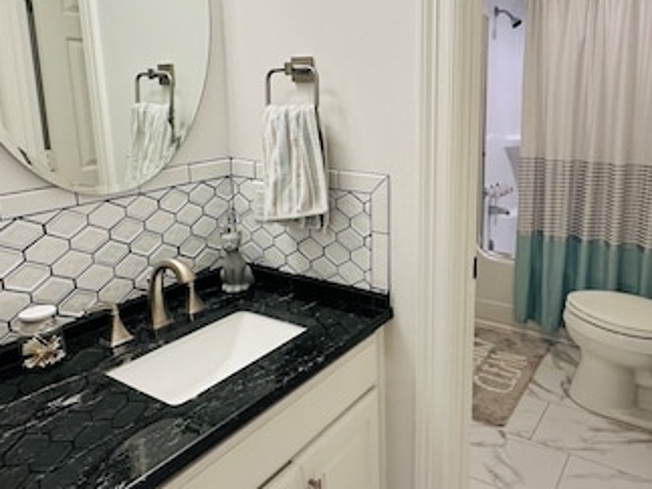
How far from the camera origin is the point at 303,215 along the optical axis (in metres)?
1.32

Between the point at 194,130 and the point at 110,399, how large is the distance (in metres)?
0.75

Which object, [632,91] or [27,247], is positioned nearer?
[27,247]

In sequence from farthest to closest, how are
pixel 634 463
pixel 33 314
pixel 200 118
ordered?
pixel 634 463, pixel 200 118, pixel 33 314

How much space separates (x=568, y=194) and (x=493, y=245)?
2.57ft

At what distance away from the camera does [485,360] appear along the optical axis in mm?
2651

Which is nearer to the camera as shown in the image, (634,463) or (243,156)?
(243,156)

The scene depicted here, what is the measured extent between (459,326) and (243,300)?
0.61m

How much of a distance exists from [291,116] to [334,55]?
191 mm

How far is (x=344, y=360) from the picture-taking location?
1.23 m

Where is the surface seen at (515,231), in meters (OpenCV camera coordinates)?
(1.17, -0.09, 2.92)

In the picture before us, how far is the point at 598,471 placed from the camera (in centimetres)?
187

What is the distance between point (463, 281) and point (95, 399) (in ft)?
2.70

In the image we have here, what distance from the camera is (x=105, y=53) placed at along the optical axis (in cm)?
128

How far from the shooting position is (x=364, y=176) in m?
1.29

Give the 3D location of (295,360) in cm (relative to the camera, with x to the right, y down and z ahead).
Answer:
(-5, 24, 115)

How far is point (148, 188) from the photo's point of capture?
1412mm

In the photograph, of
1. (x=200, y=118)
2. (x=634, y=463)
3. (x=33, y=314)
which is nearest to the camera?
(x=33, y=314)

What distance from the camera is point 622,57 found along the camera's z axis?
2177mm

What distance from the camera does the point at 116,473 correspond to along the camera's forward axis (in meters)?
0.87

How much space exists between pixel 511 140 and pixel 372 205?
207cm

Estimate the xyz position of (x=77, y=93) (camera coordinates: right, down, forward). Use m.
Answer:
(-0.57, -0.36, 1.24)

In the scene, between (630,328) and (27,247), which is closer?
(27,247)
